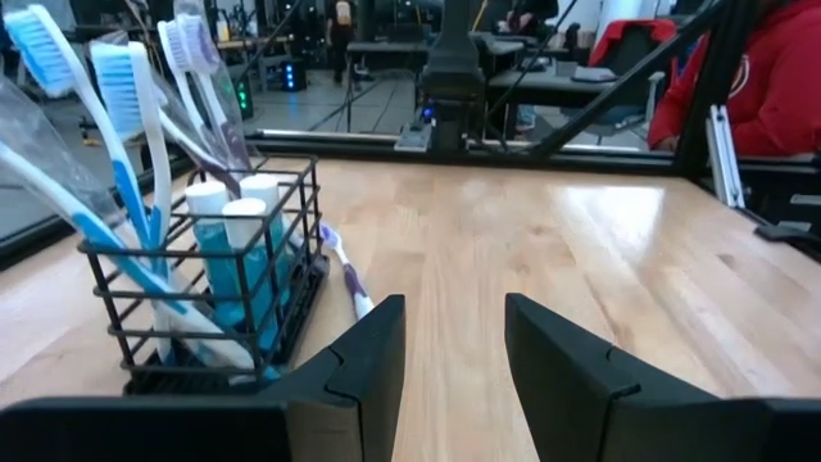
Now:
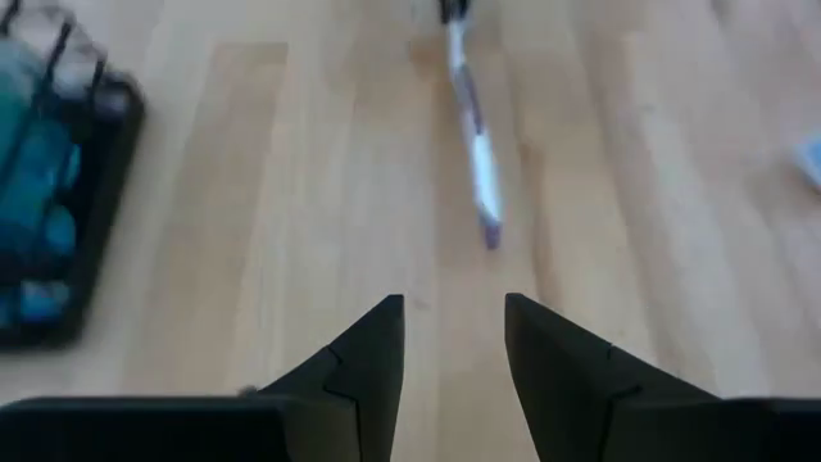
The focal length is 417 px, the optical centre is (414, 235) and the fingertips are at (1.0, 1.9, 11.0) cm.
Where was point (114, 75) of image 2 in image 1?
[324, 251]
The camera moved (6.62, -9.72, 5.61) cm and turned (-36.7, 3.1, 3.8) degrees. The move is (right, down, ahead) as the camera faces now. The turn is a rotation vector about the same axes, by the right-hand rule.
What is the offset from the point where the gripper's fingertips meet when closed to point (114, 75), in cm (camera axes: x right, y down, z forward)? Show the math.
Match in image 1: (324, 251)
Lens distortion: small
With the camera's turn undone = (324, 251) rotated by (36.7, -3.1, -3.8) degrees = (269, -44)
Disparity in x = 269 − 114 = 155 px
Pixels from centre = 269 − 414 = -145 px
Depth = (focal length × move right − pixels from centre × move ahead) / disparity = (417 × 6.62 − (-145) × 5.61) / 155 = (2760.54 − (-813.45)) / 155 = 3573.99 / 155 = 23.1 cm
Right of the camera ≈ -16.9 cm
Down from the camera ≈ -9.0 cm
From the fingertips = (right, down, depth) − fingertips = (-16.9, -9.0, 23.1) − (1.0, 1.9, 11.0) = (-17.9, -10.9, 12.1) cm
Is that point where the fingertips would close? no
